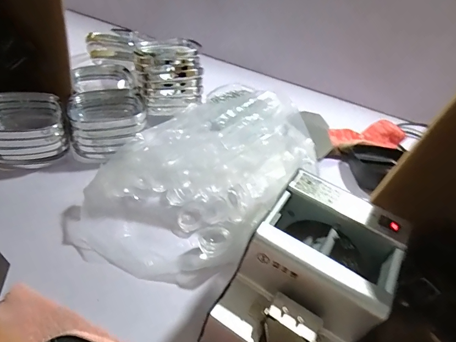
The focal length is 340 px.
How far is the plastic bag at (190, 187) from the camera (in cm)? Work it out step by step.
Edges: (276, 95), (116, 267)
True size ≈ 34.3 cm
Size in the image = √((276 − 116)² + (267 − 95)²) = 235 px
Distance from the camera = focal length × true size / size in the image = 340 × 34.3 / 235 = 49.6 cm
